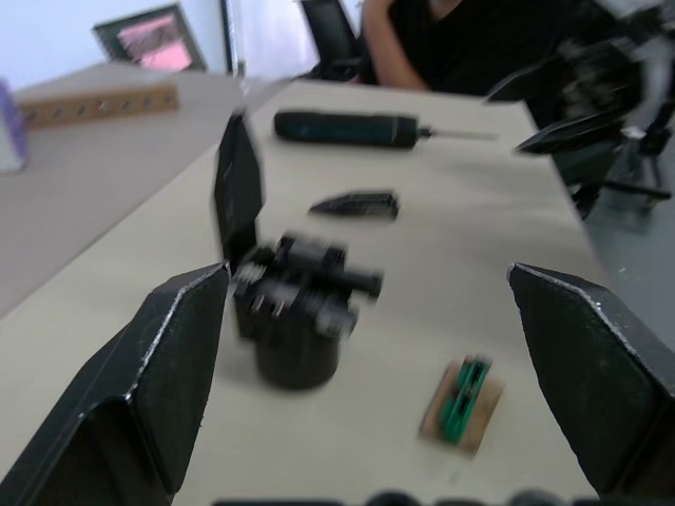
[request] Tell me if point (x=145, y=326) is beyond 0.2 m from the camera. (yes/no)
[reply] No.
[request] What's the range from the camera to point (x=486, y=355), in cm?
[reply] 25.1 cm.
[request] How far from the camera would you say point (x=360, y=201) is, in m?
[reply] 0.365 m.
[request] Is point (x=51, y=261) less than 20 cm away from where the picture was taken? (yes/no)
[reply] No.
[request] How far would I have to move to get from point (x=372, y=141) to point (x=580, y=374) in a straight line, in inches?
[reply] 17.7 in.
